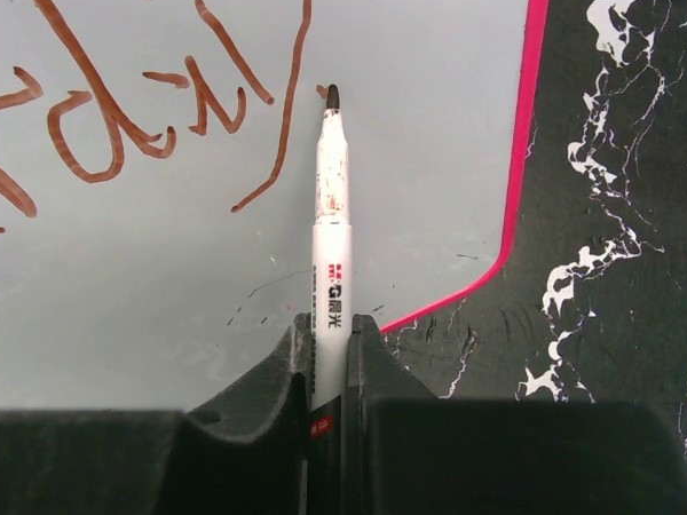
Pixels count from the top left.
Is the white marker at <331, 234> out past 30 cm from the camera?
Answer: no
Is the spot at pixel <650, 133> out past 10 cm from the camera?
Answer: yes
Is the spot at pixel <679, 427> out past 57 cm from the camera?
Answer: no
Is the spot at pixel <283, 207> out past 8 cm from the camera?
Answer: yes
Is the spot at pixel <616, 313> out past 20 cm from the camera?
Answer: yes
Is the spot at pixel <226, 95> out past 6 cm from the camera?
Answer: yes
